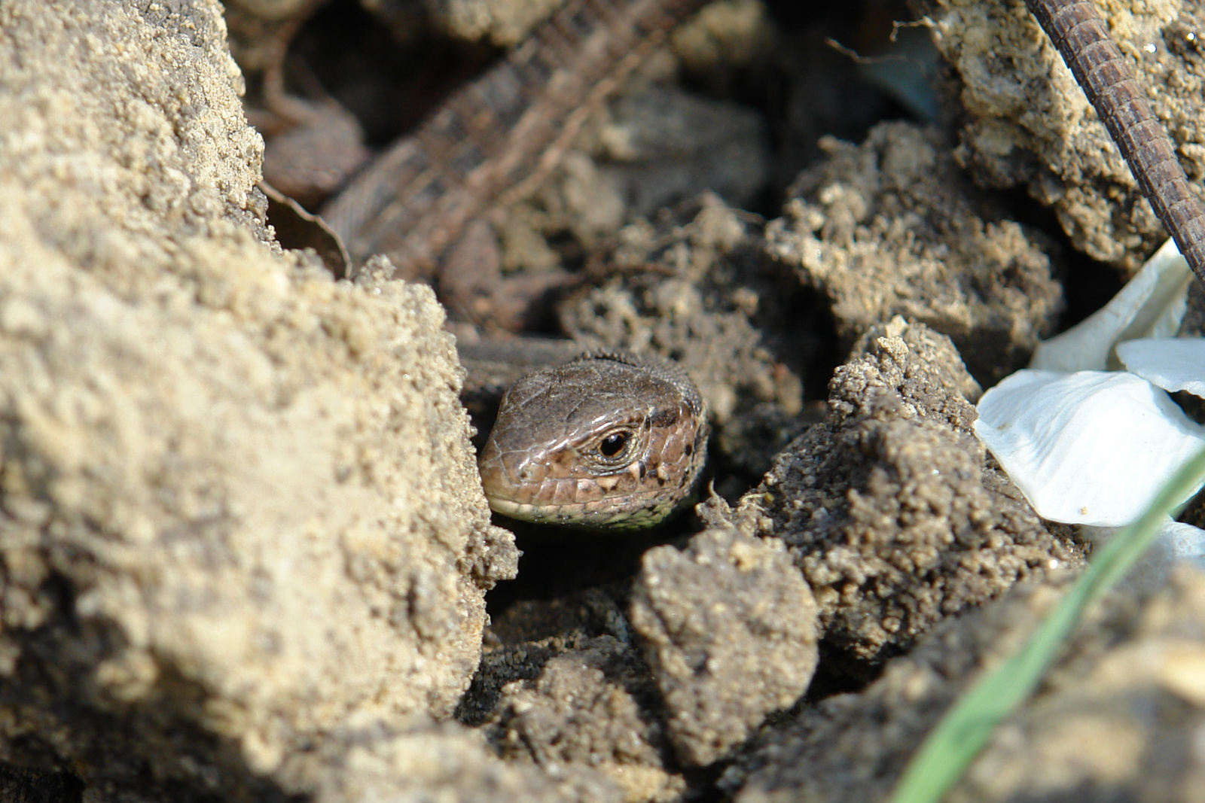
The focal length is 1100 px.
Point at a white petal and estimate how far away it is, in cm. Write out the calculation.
Position in the image: (1124, 317)
Endpoints: (1039, 369), (1191, 271)
Apparent size = √((1191 - 1039)² + (369 - 271)²) = 181 px
True size ≈ 1.5 cm
Depth = focal length · true size / apparent size = 1100 · 1.5 / 181 = 9.1 cm
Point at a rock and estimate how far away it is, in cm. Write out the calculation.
Position in the image: (899, 500)
Endpoints: (883, 331), (916, 637)
Apparent size = √((916 - 883)² + (637 - 331)²) = 308 px
True size ≈ 2.0 cm
Depth = focal length · true size / apparent size = 1100 · 2.0 / 308 = 7.1 cm
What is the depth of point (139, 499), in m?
0.05
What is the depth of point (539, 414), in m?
0.09
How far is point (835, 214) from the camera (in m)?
0.10
